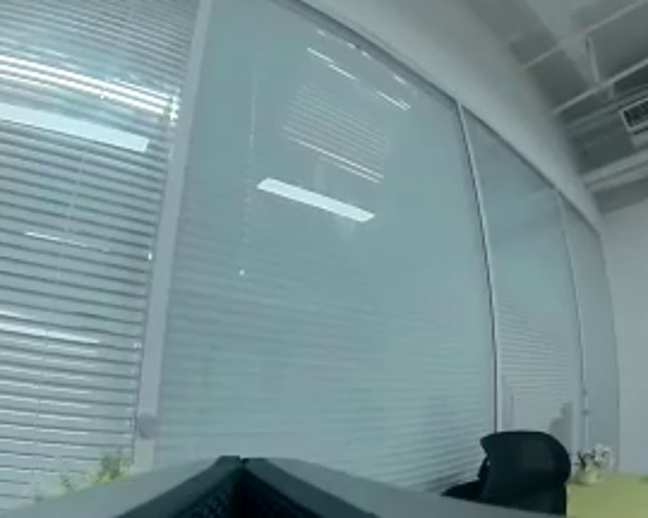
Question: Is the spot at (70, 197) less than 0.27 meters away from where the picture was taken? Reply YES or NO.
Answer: NO

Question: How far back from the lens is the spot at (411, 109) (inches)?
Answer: 49.7 inches

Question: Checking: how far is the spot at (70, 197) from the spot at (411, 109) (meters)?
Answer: 1.129 meters

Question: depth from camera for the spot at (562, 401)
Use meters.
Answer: 1.544 meters

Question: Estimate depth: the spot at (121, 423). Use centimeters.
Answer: 46.9 centimeters

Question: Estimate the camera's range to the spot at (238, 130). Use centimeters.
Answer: 76.8 centimeters

